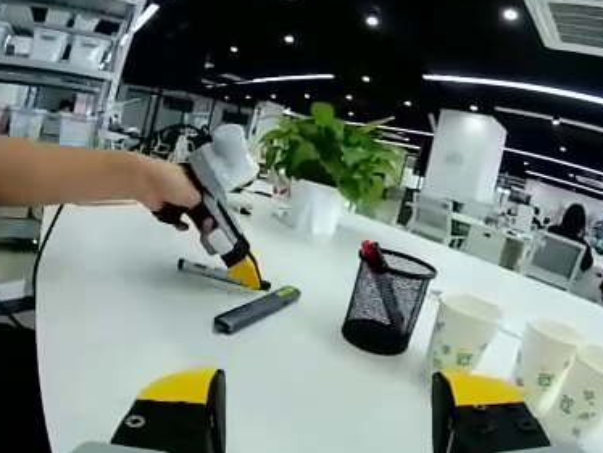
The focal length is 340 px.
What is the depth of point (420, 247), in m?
1.04
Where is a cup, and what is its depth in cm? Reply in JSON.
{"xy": [469, 320], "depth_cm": 28.1}
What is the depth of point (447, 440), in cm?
7.8
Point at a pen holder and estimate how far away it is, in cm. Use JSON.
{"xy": [386, 299], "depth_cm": 33.5}
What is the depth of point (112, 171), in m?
0.33
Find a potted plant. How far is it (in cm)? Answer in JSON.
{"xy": [336, 162], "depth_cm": 78.7}
